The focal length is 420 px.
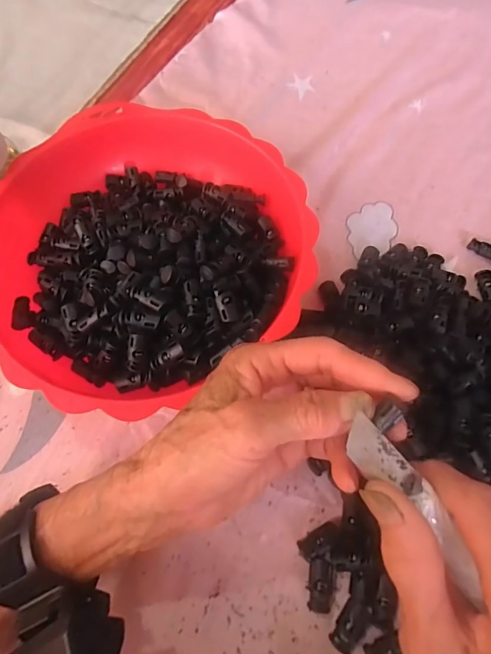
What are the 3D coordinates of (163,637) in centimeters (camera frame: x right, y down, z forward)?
(-5.0, 18.2, 26.9)

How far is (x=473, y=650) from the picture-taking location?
177 mm

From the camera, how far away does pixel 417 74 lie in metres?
0.459

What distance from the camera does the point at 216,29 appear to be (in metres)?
0.464

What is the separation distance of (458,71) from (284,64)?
7.60 inches

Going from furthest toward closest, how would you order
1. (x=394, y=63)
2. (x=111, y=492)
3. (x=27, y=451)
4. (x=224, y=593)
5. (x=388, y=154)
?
1. (x=394, y=63)
2. (x=388, y=154)
3. (x=27, y=451)
4. (x=224, y=593)
5. (x=111, y=492)

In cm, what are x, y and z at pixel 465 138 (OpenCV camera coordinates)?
(22.0, -19.2, 42.7)

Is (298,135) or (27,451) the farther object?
(298,135)

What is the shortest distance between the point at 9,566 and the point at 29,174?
26.7 centimetres

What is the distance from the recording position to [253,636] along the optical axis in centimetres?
27.3

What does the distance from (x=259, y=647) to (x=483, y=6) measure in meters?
0.693

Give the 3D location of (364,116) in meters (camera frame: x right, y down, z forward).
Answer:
(0.124, -0.224, 0.436)

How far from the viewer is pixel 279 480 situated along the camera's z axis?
305 mm

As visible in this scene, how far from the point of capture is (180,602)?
0.276 metres

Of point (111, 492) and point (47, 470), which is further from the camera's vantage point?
point (47, 470)

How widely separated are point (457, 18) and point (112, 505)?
62.9cm

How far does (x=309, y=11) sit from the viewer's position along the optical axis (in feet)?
1.605

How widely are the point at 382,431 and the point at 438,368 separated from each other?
0.116m

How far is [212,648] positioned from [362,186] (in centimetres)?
37.2

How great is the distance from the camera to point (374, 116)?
0.436 metres

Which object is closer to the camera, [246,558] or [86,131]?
[246,558]

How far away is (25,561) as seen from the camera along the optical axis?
0.708 feet

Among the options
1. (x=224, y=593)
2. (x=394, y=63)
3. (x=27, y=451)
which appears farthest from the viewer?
(x=394, y=63)
